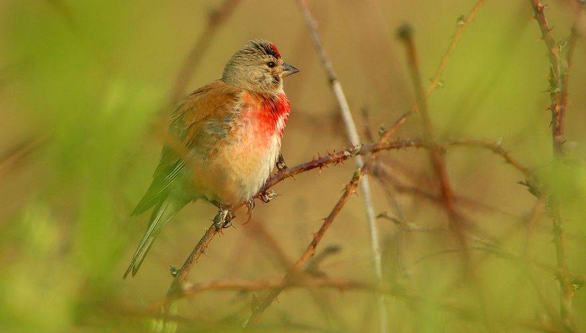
Depth of the surface at (28, 13) from the viewer (millimetres)?
209 millimetres
Let me know whether the bird at (221, 141) is farther from the camera than 300 millimetres.
yes
the camera and the surface at (73, 250) less than 99 millimetres apart?
no
Depth to the surface at (66, 224), please. Use millimetres.
212 millimetres
What's the distance to the surface at (37, 268) from the camera position (millimetres)?
205 millimetres
